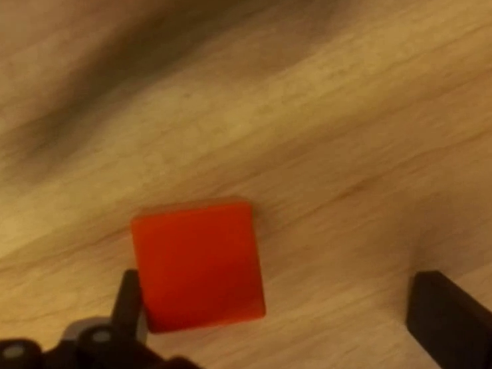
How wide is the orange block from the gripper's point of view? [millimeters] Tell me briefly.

The physical width of the orange block comes out to 32 mm.

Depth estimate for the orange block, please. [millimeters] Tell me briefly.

The distance from the camera to the orange block is 129 mm.

